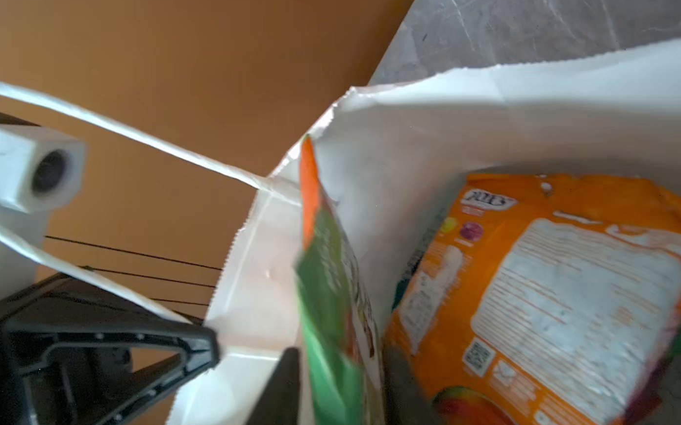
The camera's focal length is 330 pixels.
Input: Is the spot at pixel (514, 383) nearer to the camera than the spot at pixel (277, 11), or the other way round?
Output: the spot at pixel (514, 383)
Input: Is the distance from the camera to the spot at pixel (34, 368) smaller than the distance from the camera to the spot at pixel (379, 376)? Return a boolean.
Output: false
Input: Need the farther of the spot at pixel (551, 103) and the spot at pixel (621, 218) from the camera.
Output: the spot at pixel (621, 218)
Input: How far is the spot at pixel (606, 93) from me, looking through this camera?
Output: 9.2 centimeters
Input: How far apart, point to point, are the spot at pixel (277, 11) and the spot at pixel (34, 368)?
Output: 45.9 centimeters
Input: Measure the straight-line distance from the spot at pixel (621, 218) to the spot at pixel (514, 383).
Output: 7.9 centimeters
Input: Measure how far the spot at pixel (379, 376) and the spot at pixel (606, 93) are from each other.
Output: 9.7 centimeters
